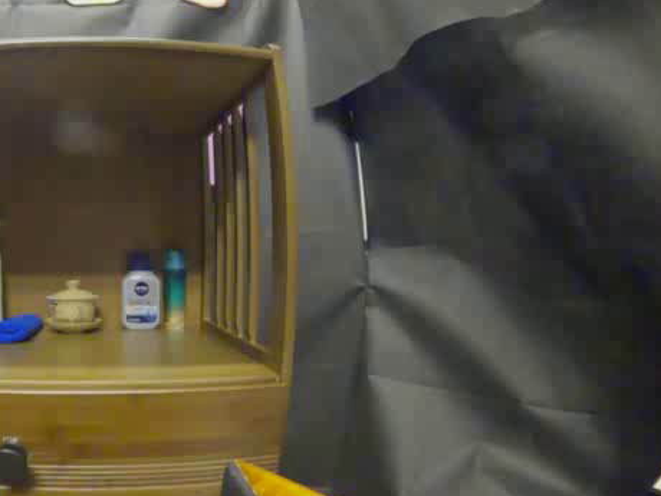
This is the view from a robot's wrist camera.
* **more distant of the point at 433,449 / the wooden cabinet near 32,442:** the point at 433,449
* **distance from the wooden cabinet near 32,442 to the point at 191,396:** 6.2 inches
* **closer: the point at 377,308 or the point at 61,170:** the point at 61,170
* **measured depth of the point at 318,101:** 44.7 inches
